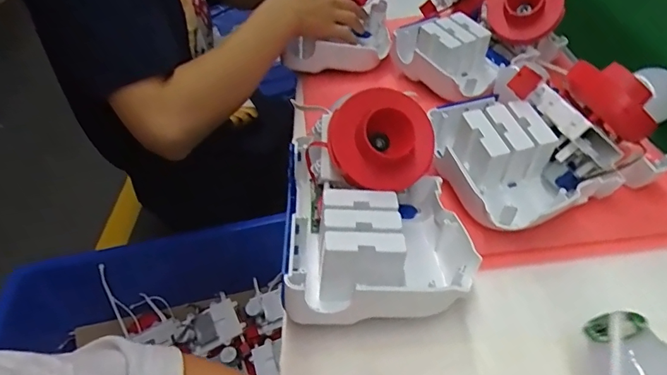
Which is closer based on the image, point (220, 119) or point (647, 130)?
point (647, 130)

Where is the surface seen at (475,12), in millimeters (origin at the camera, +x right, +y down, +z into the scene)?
(199, -246, 666)

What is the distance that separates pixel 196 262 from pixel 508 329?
504mm

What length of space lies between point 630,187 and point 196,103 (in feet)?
1.37

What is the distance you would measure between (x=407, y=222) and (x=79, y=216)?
1.47m

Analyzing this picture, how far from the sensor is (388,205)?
1.206 feet

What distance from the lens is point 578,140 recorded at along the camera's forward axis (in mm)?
402

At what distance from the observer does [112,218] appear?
5.039ft

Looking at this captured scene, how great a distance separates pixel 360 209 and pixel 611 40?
1.71 m

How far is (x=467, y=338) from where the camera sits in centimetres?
35.1

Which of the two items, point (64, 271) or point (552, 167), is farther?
point (64, 271)

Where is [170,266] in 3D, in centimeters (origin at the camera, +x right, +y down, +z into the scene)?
(-24.6, 11.9, 71.8)

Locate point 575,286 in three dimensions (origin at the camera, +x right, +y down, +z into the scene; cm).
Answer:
(20.0, 8.2, 38.2)

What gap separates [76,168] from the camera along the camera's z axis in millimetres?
1536

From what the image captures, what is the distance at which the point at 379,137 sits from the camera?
39.4 centimetres

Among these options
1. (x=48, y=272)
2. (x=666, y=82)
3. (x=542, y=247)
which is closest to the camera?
(x=542, y=247)

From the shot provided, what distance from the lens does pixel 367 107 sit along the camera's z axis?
14.77 inches

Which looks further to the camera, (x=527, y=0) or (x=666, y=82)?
(x=527, y=0)

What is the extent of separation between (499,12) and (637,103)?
0.803ft

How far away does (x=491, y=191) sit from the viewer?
0.44 metres

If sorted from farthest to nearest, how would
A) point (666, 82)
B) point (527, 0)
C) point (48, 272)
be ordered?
1. point (48, 272)
2. point (527, 0)
3. point (666, 82)

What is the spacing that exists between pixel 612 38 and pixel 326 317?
1768 millimetres

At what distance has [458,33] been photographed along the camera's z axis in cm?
57.4
